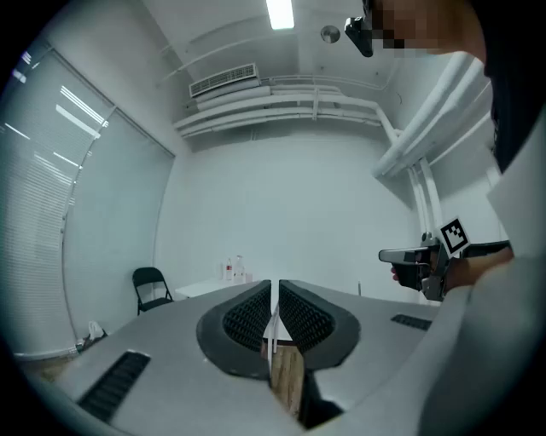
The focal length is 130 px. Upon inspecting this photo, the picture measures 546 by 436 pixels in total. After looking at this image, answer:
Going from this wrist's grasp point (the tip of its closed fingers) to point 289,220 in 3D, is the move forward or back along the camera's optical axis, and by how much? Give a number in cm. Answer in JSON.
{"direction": "forward", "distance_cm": 129.9}

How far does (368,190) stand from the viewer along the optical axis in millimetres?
1343

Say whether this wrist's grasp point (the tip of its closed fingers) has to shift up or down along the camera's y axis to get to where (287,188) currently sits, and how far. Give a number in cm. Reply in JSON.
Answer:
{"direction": "up", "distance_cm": 39.4}

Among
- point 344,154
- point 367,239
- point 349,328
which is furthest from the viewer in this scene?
point 344,154

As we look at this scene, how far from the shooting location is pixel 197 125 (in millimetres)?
1494

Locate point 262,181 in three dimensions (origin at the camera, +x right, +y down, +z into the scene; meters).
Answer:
(-0.150, -0.444, 1.568)

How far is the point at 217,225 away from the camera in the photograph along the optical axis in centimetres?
153.1

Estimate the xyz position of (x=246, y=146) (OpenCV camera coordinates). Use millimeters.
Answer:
(-420, -1064, 1753)

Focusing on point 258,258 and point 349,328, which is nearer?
point 349,328

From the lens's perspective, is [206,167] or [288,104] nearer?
[288,104]

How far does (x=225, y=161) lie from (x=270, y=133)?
2.624 feet

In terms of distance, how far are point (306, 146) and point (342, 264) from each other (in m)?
1.53

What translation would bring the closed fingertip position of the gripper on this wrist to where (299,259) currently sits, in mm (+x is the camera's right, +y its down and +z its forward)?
(260, 390, 1195)

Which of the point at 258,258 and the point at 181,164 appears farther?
the point at 181,164

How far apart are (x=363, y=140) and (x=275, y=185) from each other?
1489 mm

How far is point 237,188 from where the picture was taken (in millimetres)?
1603

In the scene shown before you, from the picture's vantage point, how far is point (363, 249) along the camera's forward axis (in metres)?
1.22

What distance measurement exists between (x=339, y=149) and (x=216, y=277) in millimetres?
2229

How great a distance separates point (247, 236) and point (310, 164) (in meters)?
1.16

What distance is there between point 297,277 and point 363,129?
232.8 centimetres

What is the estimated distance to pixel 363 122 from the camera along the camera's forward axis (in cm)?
129.1

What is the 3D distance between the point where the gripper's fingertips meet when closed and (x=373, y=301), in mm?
75

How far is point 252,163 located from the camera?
5.439 ft

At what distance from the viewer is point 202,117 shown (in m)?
1.38

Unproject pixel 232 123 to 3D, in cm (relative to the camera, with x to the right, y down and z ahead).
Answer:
(-59.2, -133.8, 153.8)

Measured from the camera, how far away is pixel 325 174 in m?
1.47

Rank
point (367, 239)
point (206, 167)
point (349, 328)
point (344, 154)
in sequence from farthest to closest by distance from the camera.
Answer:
point (206, 167) → point (344, 154) → point (367, 239) → point (349, 328)
